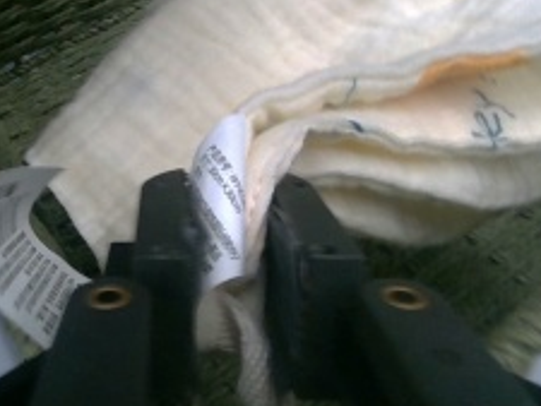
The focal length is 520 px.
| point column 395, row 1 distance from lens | 5.5 in. |
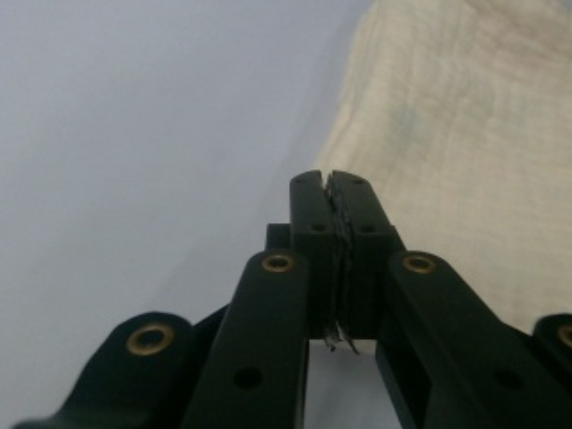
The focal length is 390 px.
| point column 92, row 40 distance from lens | 6.6 in. |
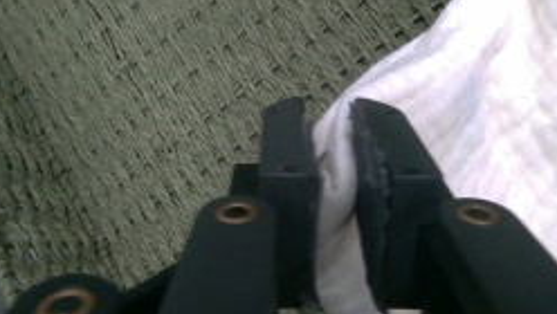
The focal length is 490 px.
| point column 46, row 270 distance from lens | 7.9 in. |
